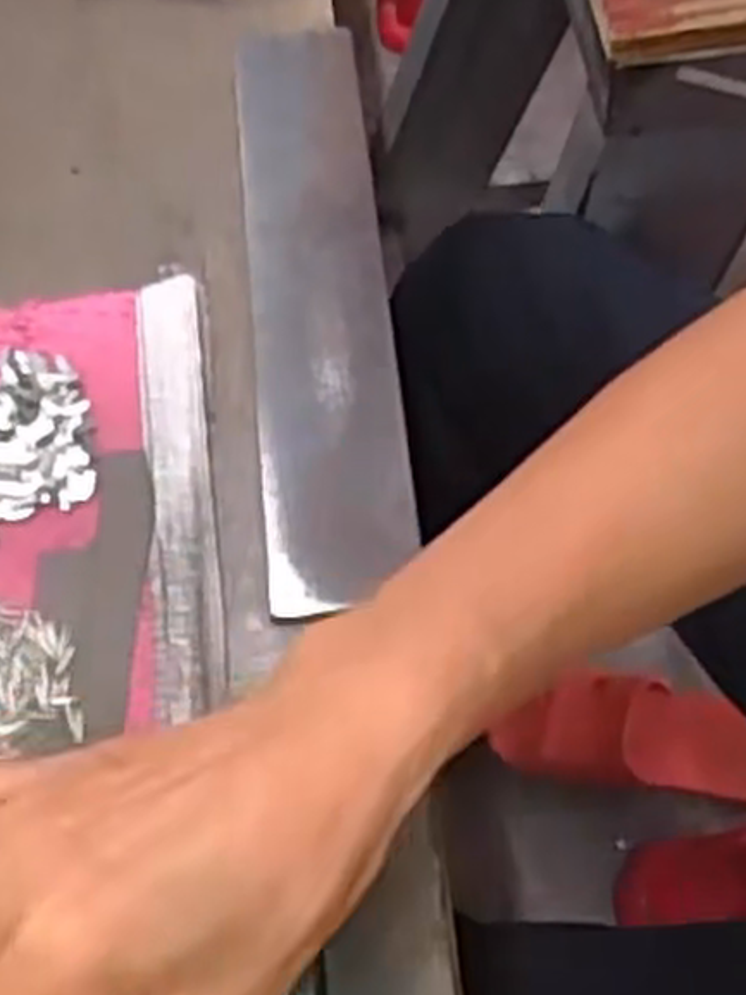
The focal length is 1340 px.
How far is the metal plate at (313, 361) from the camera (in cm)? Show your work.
Opposite edges: (305, 29), (343, 611)
Physical span ≈ 21.1 cm
Span in the image = sqrt((343 - 305)^2 + (611 - 29)^2) = 583 px
Distance = focal length * physical span / span in the image = 1340 * 21.1 / 583 = 48.5 cm
